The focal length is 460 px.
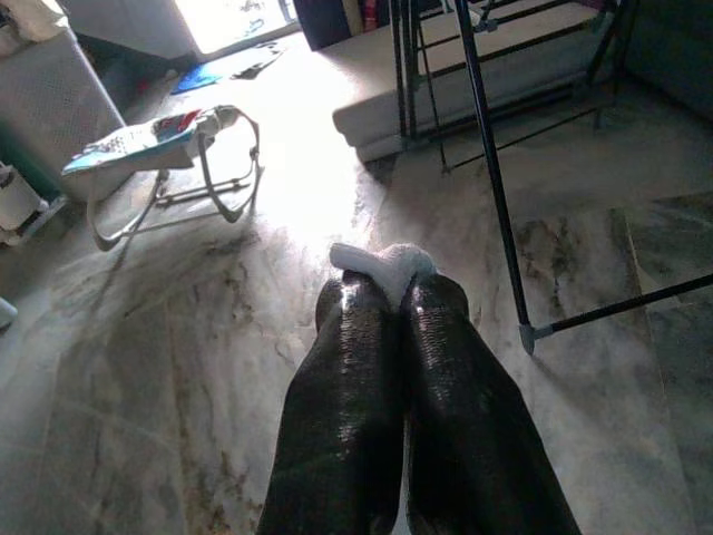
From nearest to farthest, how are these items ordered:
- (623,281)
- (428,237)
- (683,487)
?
(683,487) → (623,281) → (428,237)

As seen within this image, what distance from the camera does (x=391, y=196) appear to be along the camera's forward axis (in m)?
1.187

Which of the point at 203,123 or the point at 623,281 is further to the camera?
the point at 203,123

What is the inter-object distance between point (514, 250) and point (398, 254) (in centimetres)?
65.0

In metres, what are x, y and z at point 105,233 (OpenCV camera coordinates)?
(-0.819, -0.105, 1.455)

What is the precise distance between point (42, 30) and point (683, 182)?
5.848ft

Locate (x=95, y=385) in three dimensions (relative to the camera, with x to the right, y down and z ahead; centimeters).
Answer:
(-58.2, 26.3, 99.4)

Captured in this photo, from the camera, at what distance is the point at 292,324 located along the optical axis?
3.154ft

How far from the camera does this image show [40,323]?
47.64 inches

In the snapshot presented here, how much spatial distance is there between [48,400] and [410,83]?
1.092m

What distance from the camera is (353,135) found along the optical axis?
1264 mm

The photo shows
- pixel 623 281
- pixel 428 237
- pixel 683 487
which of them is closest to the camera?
pixel 683 487

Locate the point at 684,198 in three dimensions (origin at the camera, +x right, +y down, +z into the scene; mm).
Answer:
(667, -138, 921)

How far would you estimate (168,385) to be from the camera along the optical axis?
36.90 inches

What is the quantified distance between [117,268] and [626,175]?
4.405 feet

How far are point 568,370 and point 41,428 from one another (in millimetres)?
1048

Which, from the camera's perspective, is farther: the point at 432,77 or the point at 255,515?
the point at 432,77

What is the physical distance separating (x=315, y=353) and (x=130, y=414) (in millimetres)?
1000

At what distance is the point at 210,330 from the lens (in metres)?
1.016

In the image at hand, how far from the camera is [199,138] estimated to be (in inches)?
46.76

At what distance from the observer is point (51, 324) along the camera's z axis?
1.196 metres

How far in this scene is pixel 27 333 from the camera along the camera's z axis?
119.8 centimetres
